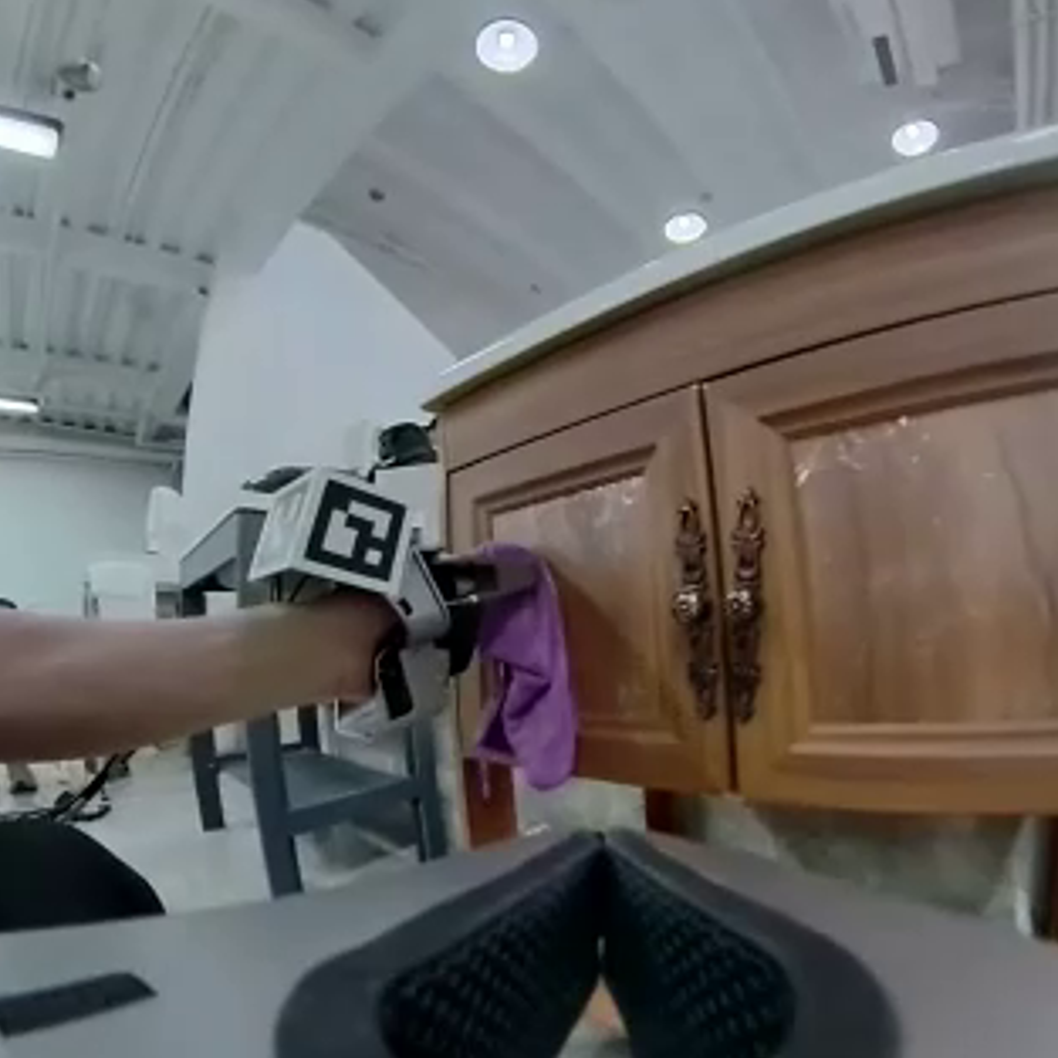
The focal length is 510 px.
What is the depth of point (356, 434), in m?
3.781
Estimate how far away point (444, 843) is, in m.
1.067
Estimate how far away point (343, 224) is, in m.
5.499
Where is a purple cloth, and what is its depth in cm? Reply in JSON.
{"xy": [529, 728], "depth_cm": 40.7}
